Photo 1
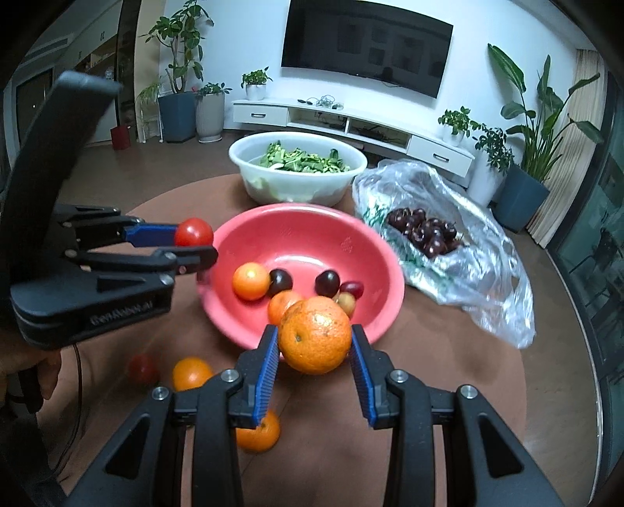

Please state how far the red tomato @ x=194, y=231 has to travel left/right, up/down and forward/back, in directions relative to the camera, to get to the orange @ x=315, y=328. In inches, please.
right by 3.5 inches / down by 2.1 inches / back by 2.2 inches
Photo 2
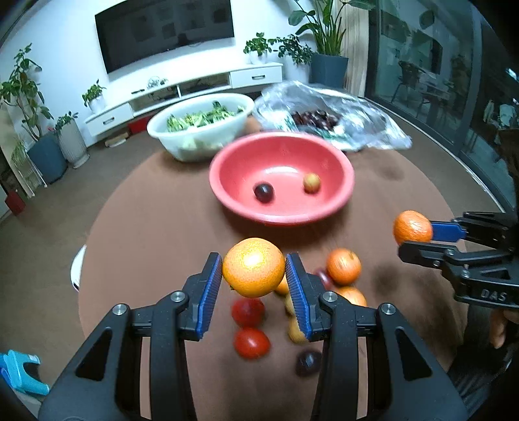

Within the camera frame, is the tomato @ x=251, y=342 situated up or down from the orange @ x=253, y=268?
down
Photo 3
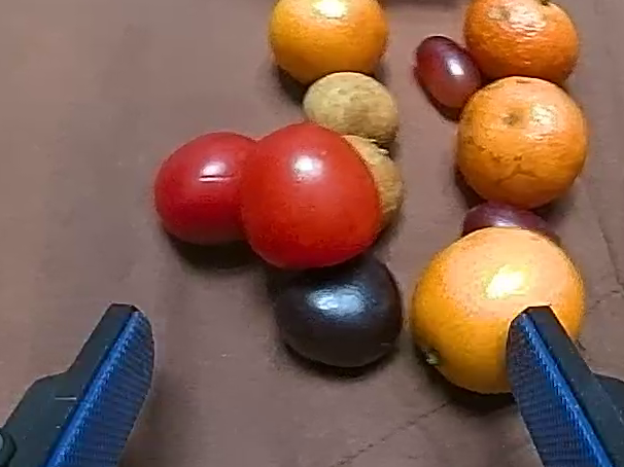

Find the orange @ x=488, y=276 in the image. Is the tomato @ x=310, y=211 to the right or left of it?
left
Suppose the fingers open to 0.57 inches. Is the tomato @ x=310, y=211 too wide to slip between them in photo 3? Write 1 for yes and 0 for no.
1
